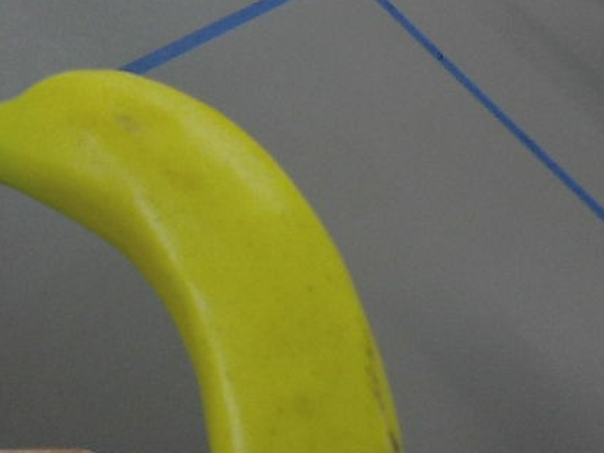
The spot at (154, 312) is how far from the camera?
Close to 33.1 centimeters.
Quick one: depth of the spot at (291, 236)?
11.3 centimeters, roughly.
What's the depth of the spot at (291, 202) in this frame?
Somewhere near 11.9 centimeters.
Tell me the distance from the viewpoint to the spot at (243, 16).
Maybe 44.7 centimeters.
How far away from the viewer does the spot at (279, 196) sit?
That's 11.8 centimeters.
